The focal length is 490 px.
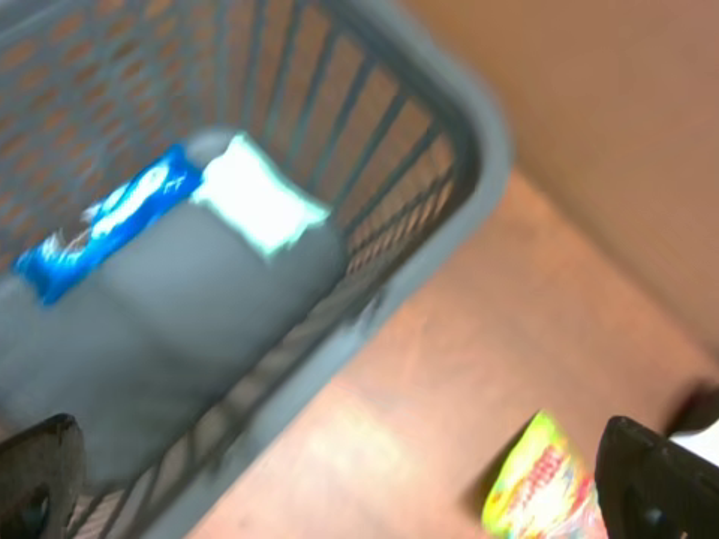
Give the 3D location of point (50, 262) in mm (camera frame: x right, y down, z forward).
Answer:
(-281, -6, 425)

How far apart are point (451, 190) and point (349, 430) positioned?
299mm

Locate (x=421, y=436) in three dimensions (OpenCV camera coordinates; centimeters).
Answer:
(6.7, 18.3, 53.5)

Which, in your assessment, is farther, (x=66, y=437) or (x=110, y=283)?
(x=110, y=283)

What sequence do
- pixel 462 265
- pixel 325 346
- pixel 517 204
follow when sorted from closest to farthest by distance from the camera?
pixel 325 346 < pixel 462 265 < pixel 517 204

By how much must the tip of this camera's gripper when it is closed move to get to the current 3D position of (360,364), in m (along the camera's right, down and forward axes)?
(0.006, 0.071, 0.445)

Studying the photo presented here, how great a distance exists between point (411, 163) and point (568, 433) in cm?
39.4

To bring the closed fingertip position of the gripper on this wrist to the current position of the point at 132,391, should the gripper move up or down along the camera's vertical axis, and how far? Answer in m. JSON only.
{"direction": "down", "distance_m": 0.081}

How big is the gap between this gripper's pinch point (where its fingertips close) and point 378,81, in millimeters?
315

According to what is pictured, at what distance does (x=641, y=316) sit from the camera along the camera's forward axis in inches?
25.82

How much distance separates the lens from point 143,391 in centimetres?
44.8

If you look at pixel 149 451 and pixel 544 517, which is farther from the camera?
pixel 544 517

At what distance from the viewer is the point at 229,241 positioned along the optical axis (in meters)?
0.509

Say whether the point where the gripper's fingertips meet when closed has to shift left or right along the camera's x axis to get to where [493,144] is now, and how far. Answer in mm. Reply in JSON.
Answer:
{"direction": "right", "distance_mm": 88}

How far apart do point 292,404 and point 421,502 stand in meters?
0.341

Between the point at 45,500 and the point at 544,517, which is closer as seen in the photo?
the point at 45,500

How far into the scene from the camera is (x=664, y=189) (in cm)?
56.9

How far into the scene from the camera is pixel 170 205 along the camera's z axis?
485mm

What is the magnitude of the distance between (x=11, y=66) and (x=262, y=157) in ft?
0.855

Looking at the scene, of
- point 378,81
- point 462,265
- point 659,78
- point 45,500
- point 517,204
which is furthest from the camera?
point 517,204

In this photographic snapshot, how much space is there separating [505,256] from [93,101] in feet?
1.588

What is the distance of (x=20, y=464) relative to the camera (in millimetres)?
74

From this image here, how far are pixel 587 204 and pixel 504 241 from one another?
12.8 centimetres

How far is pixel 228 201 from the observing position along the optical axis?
1.665 feet

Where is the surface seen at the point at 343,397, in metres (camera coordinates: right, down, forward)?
(-0.018, 0.138, 0.525)

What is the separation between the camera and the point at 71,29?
318 millimetres

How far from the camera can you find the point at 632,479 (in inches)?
3.11
